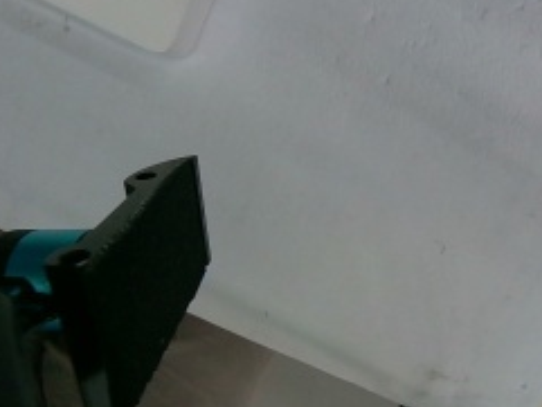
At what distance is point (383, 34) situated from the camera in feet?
0.812

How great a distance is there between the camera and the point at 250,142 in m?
0.272

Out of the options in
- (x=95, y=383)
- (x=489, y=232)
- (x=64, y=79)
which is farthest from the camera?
(x=64, y=79)

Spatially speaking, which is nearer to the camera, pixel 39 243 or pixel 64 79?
pixel 39 243

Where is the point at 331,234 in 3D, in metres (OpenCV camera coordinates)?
(0.035, 0.018, 0.276)

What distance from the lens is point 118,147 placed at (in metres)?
0.284

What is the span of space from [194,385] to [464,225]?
294 mm

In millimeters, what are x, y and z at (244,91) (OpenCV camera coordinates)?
(-14, -61, 266)

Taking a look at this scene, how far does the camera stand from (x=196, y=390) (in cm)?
45.1

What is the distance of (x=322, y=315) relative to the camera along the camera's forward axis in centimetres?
28.7

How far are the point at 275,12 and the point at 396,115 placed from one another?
84 millimetres

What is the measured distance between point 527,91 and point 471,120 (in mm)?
34

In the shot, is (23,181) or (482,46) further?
(23,181)

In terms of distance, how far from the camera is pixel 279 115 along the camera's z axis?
10.46 inches

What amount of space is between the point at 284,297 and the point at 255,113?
107 millimetres

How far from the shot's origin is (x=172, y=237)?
9.5cm

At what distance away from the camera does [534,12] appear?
232 millimetres

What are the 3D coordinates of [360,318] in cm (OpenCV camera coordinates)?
(5.3, 6.7, 28.4)

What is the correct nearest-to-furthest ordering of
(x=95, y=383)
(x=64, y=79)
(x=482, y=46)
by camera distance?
(x=95, y=383), (x=482, y=46), (x=64, y=79)

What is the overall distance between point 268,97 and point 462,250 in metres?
0.138

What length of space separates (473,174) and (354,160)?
0.066 m

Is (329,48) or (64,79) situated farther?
(64,79)

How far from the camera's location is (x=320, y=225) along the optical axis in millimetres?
276
